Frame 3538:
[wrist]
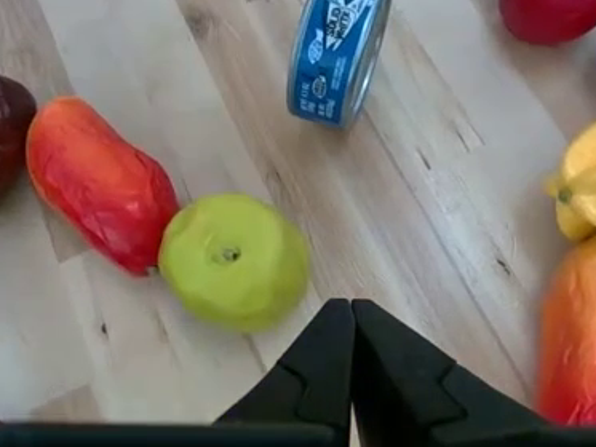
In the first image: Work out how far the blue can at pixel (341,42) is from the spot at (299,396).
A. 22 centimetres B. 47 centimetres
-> A.
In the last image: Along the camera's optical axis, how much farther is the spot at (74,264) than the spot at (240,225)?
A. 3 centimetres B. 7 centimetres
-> B.
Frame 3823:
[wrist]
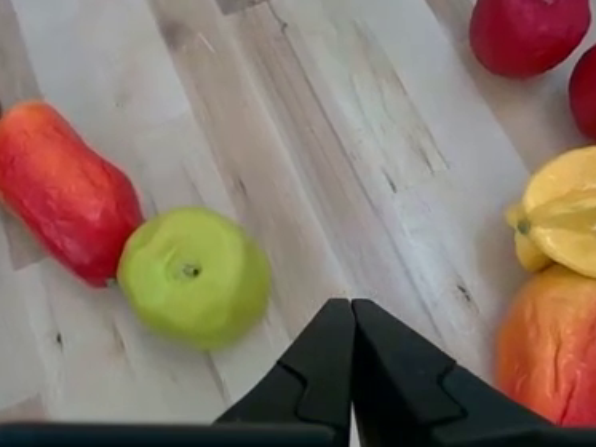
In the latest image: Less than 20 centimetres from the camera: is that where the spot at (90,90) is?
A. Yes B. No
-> B.
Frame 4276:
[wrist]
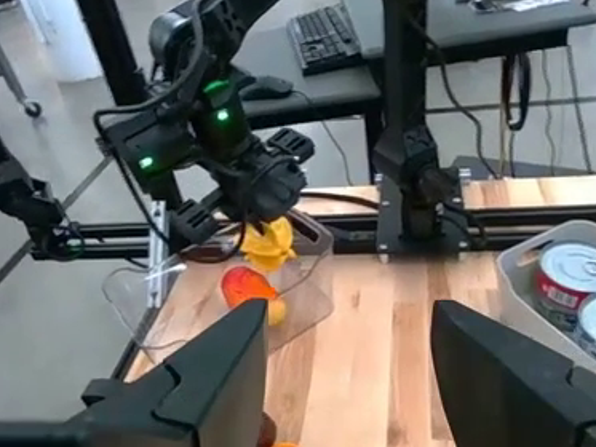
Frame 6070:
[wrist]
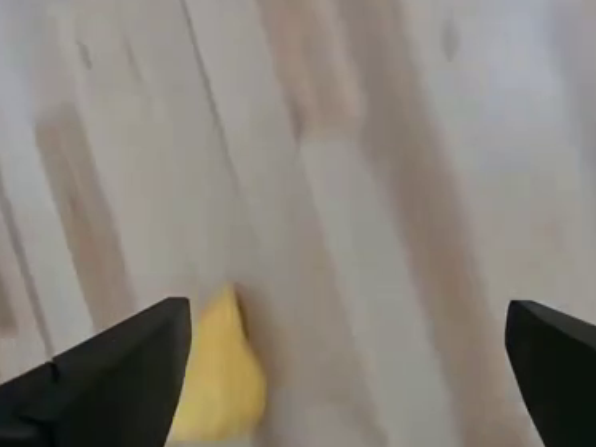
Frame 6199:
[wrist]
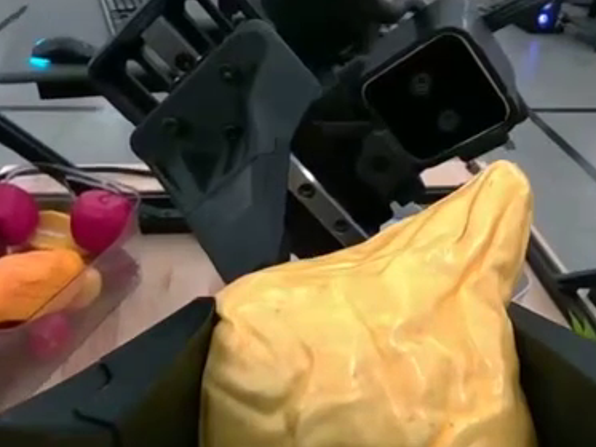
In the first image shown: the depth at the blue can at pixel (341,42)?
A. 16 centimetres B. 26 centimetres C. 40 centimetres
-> B.
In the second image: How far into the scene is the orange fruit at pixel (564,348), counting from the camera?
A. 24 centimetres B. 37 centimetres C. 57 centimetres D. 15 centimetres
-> A.
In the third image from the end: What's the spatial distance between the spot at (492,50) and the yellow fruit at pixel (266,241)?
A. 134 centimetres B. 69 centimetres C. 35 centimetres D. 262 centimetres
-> B.
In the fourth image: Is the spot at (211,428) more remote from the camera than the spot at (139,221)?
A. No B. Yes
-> A.
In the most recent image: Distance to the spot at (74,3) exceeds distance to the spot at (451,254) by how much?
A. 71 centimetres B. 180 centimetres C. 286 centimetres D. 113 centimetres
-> D.
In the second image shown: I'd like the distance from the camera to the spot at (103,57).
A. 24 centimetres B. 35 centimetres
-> B.
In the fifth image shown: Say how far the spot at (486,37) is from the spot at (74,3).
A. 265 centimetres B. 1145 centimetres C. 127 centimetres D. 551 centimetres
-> C.
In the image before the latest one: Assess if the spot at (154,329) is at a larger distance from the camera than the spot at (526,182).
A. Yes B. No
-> B.
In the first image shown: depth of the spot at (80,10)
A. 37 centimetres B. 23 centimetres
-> A.
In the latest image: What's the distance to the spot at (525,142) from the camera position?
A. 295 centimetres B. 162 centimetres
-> A.
